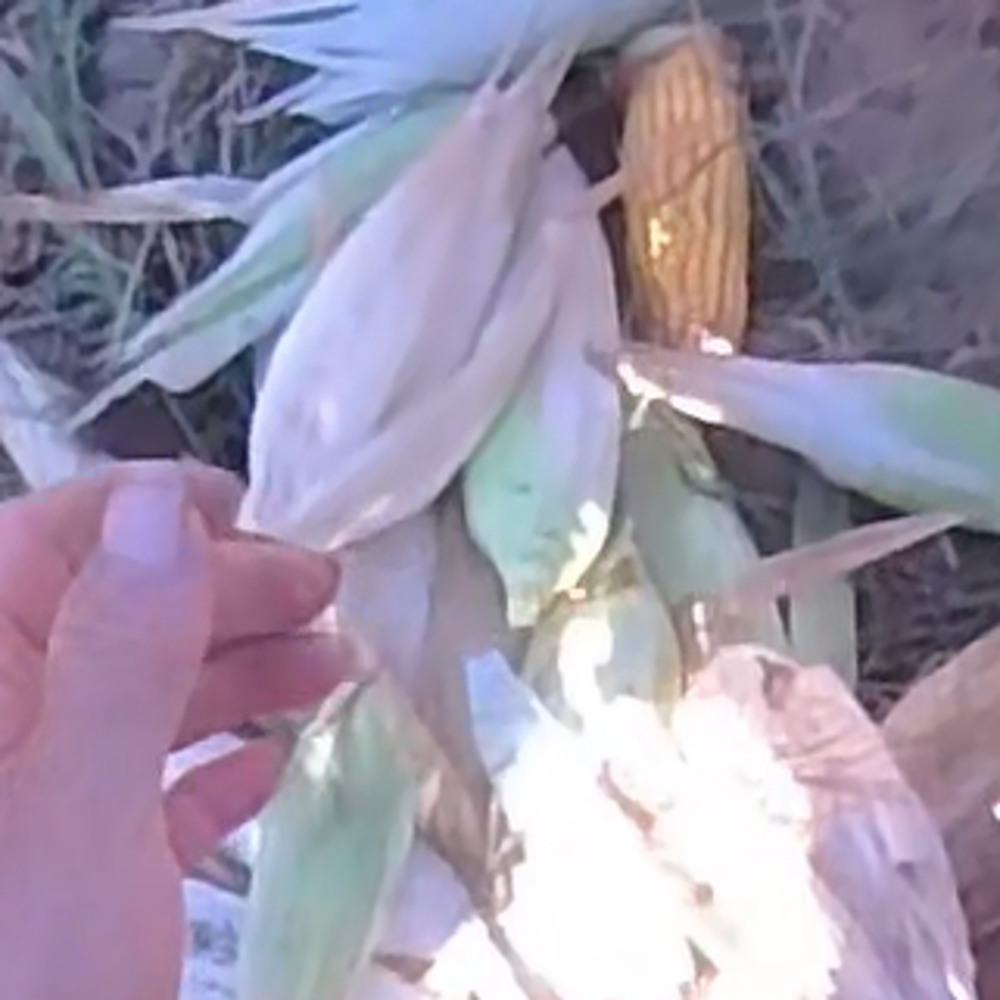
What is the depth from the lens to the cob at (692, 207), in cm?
86.6
